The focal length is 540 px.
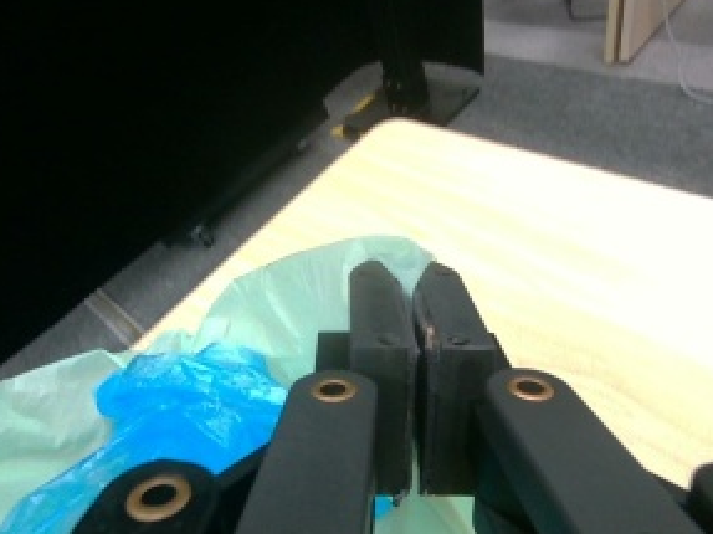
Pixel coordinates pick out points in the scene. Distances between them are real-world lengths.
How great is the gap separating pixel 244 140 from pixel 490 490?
1.345 m

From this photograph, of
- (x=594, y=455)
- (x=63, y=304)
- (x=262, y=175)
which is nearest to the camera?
(x=594, y=455)

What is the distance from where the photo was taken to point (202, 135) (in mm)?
1249

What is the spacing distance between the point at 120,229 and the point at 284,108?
1.666ft

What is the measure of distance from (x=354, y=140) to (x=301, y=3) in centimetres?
39.9

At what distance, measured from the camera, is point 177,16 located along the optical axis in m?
1.084

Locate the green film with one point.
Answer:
(284, 291)

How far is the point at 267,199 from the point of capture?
1481 mm

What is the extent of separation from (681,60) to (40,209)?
5.280ft

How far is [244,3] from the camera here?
46.37 inches

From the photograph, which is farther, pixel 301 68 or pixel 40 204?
pixel 301 68

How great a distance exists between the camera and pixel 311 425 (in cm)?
6.2

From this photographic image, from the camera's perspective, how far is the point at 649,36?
5.047 ft

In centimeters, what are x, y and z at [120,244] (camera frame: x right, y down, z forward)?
(-53.6, -5.1, 121.6)

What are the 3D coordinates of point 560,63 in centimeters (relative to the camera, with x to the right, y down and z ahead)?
(59.6, -59.7, 158.1)

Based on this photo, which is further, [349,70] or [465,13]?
[349,70]

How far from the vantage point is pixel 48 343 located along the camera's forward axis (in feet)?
4.272

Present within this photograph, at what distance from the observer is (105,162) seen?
3.631ft
